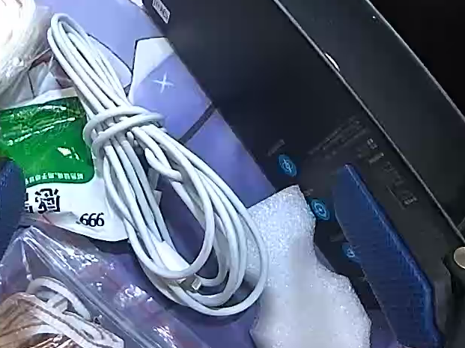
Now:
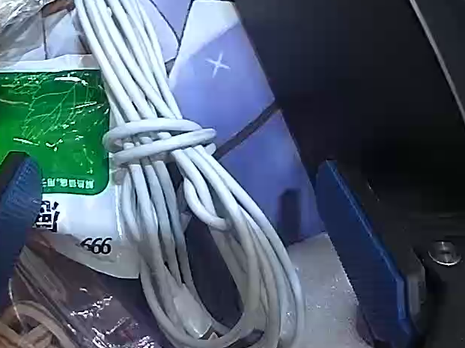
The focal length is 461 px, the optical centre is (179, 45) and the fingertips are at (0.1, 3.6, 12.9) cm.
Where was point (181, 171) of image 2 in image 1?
[141, 143]
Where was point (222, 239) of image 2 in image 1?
[182, 190]
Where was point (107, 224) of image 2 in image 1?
[98, 203]
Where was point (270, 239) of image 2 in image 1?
[225, 192]
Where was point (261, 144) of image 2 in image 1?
[208, 136]
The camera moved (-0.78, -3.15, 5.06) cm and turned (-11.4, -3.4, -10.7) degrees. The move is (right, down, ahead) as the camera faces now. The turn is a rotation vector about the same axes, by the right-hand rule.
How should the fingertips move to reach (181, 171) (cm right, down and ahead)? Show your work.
In image 1: (141, 143)
Lens distortion: small
Without the rotation = (141, 143) rotated by (11.4, 3.4, 10.7) degrees = (160, 44)
Shift in y = 44 - 171 = -127 px
Pixels from centre = 44 - 45 = -1 px
Depth = (focal length * move down - pixels from centre * move ahead) / shift = (461 * (-3.15) - (-1) * 5.06) / (-127) = (-1452.15 - (-5.06)) / (-127) = -1447.09 / (-127) = 11.4 cm
Right of the camera = (x - centre x) * depth / focal length = (181 - 179) * 11.4 / 461 = 0.0 cm
Down from the camera = (y - centre y) * depth / focal length = (171 - 45) * 11.4 / 461 = 3.1 cm
From the fingertips = (right, down, depth) - fingertips = (0.0, 3.1, 11.4) - (0.1, 3.6, 12.9) = (-0.1, -0.5, -1.5) cm
Would closing now pinch that exact spot? yes
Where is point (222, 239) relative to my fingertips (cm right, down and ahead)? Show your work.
In image 1: (182, 190)
Lens distortion: large, but it mostly cancels out here
Without the rotation = (182, 190) rotated by (11.4, 3.4, 10.7) degrees = (191, 95)
Shift in y = 95 - 239 = -144 px
Pixels from centre = 95 - 45 = 50 px
Depth = (focal length * move down - pixels from centre * move ahead) / shift = (461 * (-3.15) - 50 * 5.06) / (-144) = (-1452.15 - 253) / (-144) = -1705.15 / (-144) = 11.8 cm
Right of the camera: about 1.2 cm
Down from the camera: about 5.3 cm
From the fingertips = (right, down, depth) - fingertips = (1.2, 5.3, 11.8) - (0.1, 3.6, 12.9) = (1.1, 1.7, -1.1) cm
Would closing now pinch that exact spot? maybe
